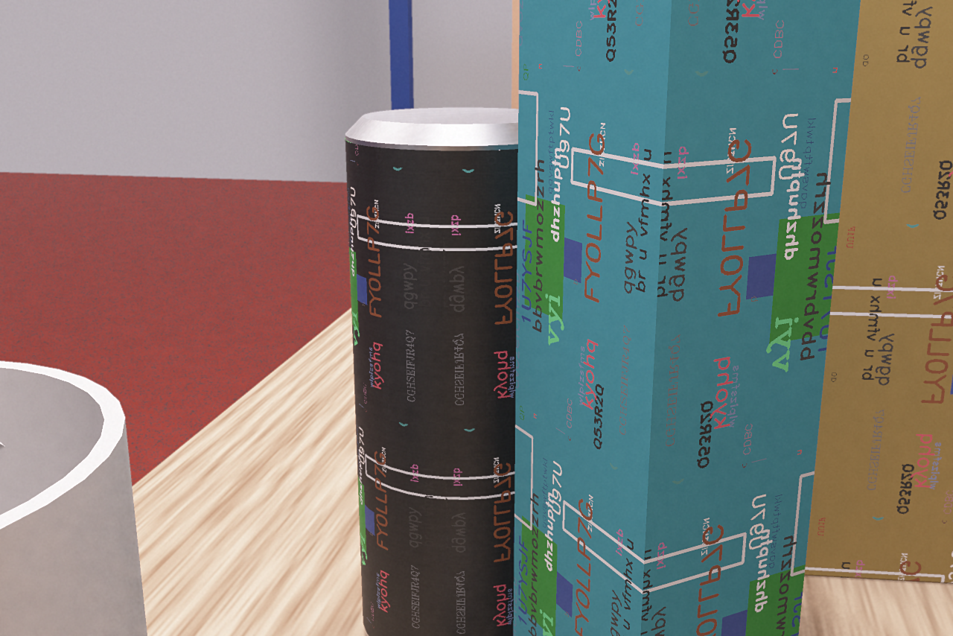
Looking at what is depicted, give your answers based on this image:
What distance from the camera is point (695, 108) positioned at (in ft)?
0.52

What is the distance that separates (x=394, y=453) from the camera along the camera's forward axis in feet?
0.77

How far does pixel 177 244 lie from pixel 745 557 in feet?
12.06

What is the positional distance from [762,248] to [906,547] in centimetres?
16.0

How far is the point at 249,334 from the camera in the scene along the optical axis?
260.5cm

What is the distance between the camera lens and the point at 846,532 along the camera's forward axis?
0.952 ft

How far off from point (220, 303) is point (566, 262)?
2.81m

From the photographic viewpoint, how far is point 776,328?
17.6 cm

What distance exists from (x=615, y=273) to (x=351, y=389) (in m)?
0.29

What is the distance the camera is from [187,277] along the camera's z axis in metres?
3.19

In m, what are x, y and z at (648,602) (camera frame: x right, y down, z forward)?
(0.030, 0.050, 0.178)

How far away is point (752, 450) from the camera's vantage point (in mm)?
181

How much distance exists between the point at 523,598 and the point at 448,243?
0.256 ft

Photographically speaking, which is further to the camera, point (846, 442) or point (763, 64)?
point (846, 442)

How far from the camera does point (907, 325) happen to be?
0.893ft

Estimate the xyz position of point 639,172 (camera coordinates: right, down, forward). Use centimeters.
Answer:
(2.6, -2.3, 16.2)

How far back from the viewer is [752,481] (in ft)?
0.60

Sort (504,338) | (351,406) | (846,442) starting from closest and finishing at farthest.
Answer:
(504,338) < (846,442) < (351,406)

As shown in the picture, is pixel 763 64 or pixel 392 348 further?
pixel 392 348

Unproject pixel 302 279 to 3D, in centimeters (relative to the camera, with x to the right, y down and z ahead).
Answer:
(-54.0, -11.9, 316.2)

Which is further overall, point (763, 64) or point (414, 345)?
point (414, 345)

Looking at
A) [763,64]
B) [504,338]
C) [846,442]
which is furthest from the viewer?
[846,442]

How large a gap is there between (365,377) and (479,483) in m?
0.04
